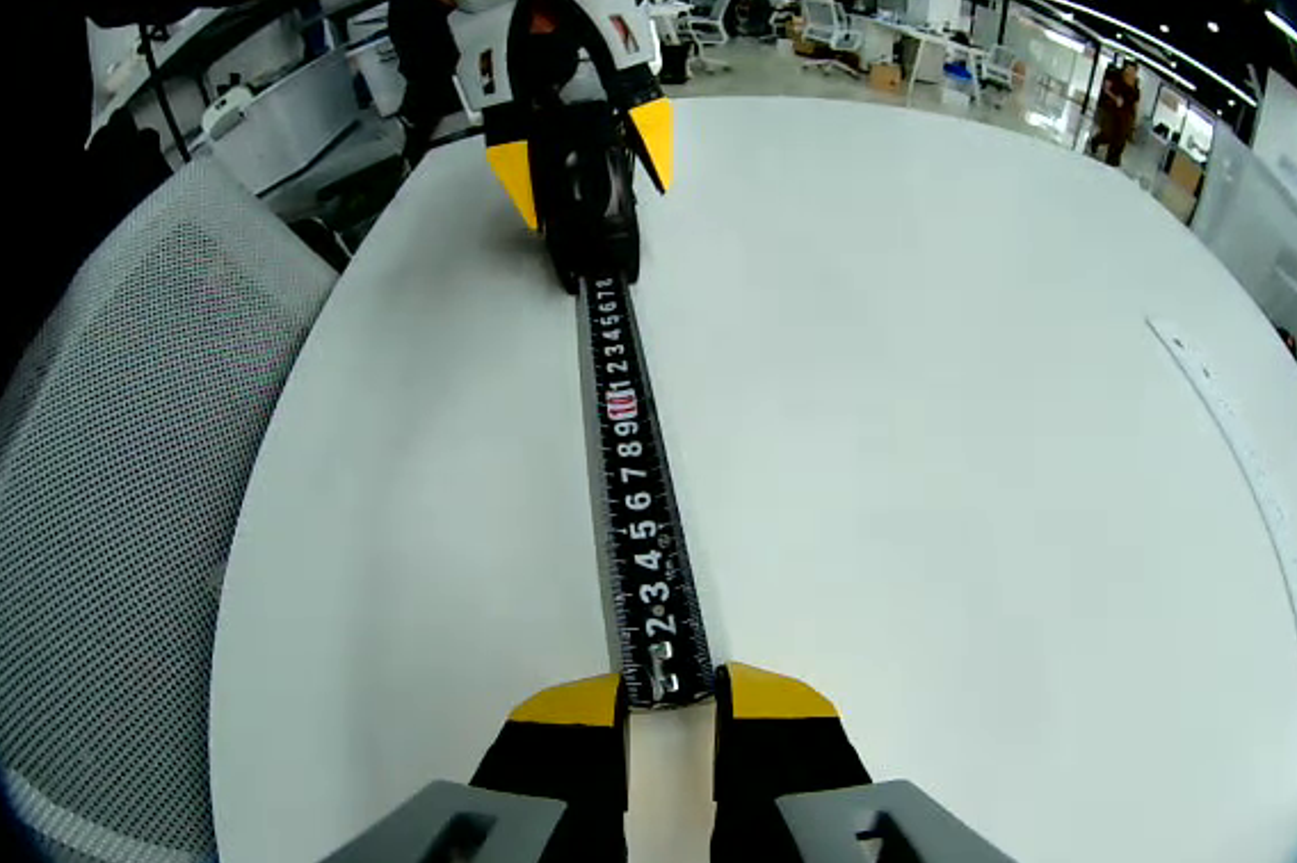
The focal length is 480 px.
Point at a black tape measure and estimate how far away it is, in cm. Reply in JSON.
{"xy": [665, 672], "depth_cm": 10.8}
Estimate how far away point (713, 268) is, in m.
0.23
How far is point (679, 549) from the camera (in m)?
0.13
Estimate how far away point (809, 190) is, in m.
0.28
